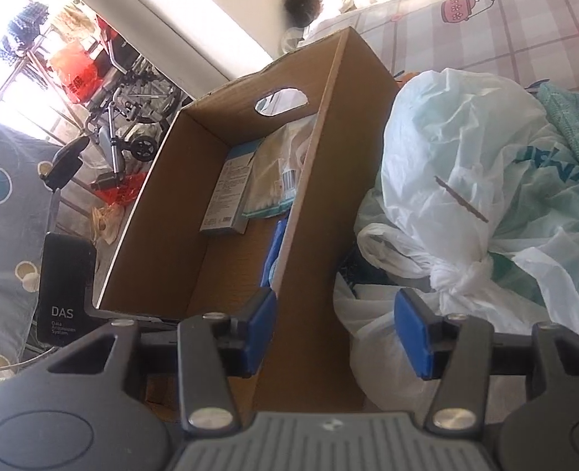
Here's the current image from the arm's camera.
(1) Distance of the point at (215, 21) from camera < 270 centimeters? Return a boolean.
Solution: True
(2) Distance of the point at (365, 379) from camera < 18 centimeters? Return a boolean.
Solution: False
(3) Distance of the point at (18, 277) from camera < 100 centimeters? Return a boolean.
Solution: False
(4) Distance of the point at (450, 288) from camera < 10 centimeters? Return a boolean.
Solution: False
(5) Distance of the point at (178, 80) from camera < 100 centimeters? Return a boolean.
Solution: False
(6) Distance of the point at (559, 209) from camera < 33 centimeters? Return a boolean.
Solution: True
